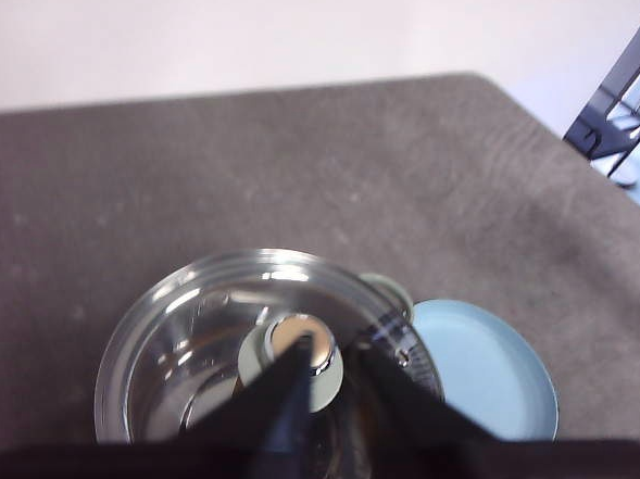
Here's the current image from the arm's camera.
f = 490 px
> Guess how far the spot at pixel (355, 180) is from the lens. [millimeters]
745 mm
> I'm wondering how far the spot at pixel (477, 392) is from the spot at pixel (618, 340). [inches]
10.1 in
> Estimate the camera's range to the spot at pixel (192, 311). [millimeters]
392 mm
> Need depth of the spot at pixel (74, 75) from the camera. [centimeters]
67.2 cm
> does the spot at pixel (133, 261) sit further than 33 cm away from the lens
Yep
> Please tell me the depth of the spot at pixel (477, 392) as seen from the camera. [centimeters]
54.3 cm
